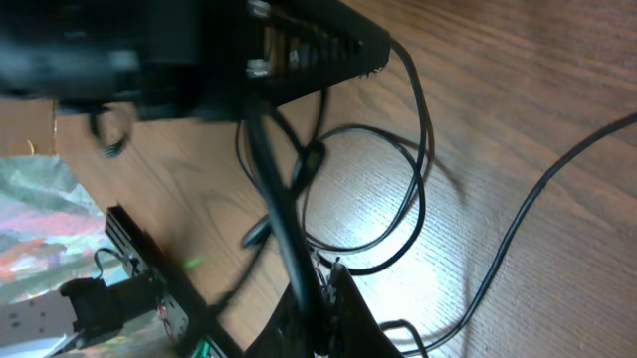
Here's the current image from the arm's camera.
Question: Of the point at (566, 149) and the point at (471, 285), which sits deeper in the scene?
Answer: point at (471, 285)

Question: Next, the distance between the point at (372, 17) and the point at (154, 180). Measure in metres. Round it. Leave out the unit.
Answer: 0.44

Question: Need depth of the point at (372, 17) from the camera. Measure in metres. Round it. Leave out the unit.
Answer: 0.28

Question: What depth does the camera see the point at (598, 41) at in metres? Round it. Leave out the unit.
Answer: 0.20

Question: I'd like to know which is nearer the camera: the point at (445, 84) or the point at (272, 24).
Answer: point at (272, 24)

